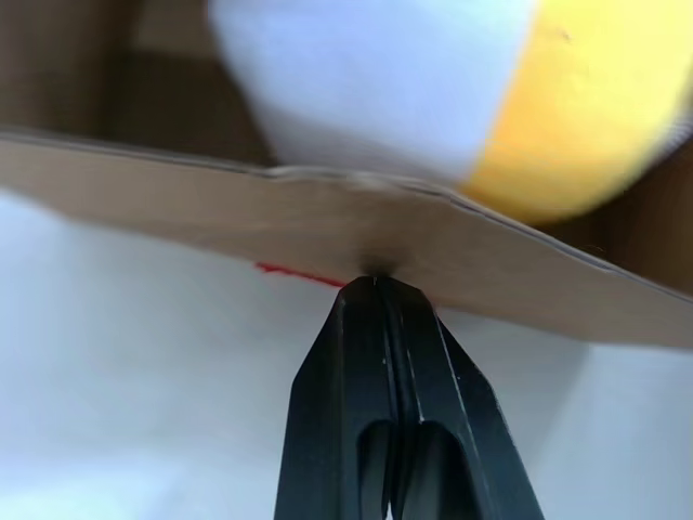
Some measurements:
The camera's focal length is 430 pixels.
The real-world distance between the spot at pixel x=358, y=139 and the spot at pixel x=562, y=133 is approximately 39 mm.
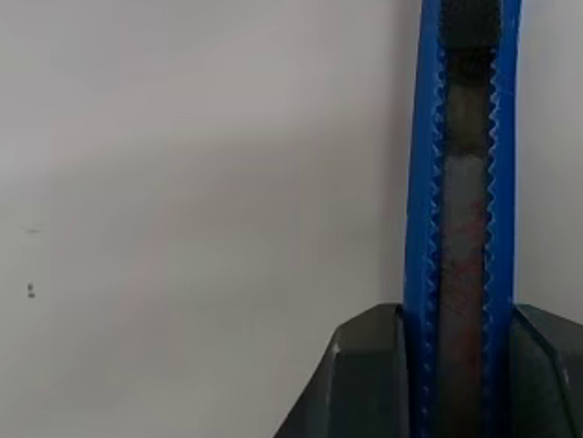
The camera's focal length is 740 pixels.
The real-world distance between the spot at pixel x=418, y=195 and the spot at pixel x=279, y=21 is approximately 39 mm.
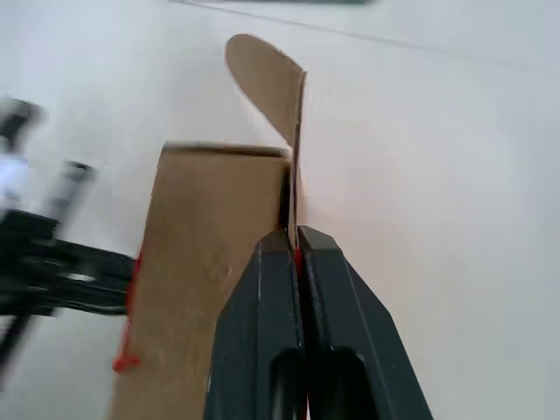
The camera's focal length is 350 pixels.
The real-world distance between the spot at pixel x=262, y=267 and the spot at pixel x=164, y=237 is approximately 61 mm.
